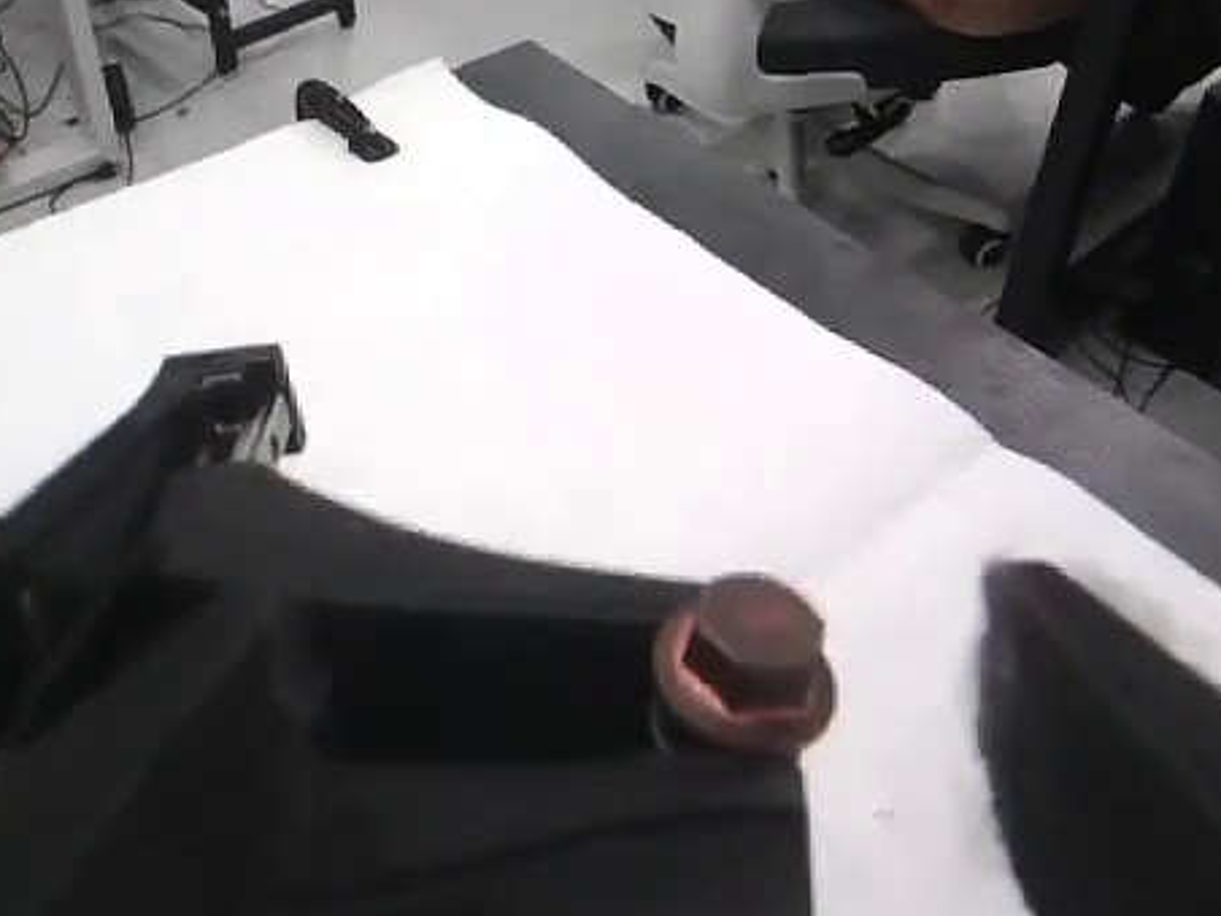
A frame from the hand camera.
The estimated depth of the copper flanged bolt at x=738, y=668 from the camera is 14.4 cm.
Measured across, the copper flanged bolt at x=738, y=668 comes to 2.0 cm.
